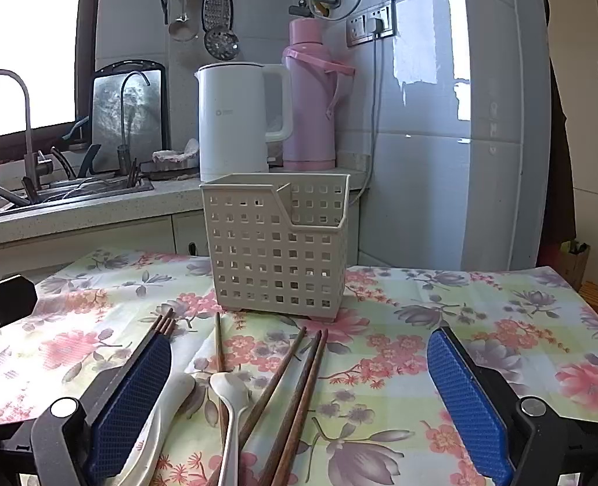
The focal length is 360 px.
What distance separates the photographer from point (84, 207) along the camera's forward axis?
563mm

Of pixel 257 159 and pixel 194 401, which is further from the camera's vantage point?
pixel 257 159

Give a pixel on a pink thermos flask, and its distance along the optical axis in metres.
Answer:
(313, 104), 0.811 metres

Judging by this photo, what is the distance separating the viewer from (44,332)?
339 millimetres

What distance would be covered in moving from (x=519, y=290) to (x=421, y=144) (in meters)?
0.360

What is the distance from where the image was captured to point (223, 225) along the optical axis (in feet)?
1.220

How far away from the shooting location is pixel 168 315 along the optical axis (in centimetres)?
39.1

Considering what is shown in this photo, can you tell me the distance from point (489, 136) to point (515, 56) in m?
0.214

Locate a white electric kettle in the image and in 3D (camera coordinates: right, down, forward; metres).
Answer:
(233, 117), at (-0.130, -0.249, 0.675)

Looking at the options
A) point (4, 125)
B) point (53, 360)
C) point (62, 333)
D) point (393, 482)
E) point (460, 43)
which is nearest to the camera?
point (393, 482)

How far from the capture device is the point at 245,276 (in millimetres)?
387

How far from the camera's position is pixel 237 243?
0.375 m

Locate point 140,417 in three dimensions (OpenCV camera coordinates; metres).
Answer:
(-0.046, 0.050, 0.087)

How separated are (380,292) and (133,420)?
39.2 centimetres

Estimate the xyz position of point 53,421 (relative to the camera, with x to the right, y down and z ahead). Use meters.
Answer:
(-0.057, 0.042, 0.062)

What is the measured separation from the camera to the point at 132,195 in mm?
633

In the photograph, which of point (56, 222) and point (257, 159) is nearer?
point (56, 222)

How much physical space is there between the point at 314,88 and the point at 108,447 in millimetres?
846

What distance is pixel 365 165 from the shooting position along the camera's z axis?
2.737 ft
